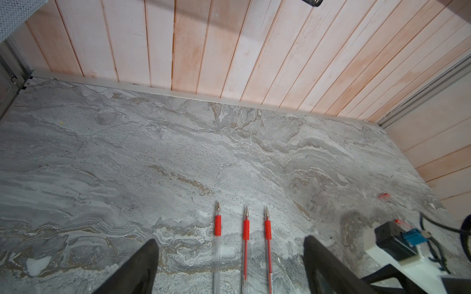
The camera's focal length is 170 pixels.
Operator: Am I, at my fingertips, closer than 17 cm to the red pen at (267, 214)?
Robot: No
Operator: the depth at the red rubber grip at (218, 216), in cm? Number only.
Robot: 27.6
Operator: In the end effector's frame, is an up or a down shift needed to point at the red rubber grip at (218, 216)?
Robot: down
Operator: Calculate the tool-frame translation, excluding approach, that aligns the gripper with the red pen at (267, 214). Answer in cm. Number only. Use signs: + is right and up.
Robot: 6.8, -15.4
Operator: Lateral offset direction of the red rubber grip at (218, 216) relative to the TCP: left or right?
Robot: left
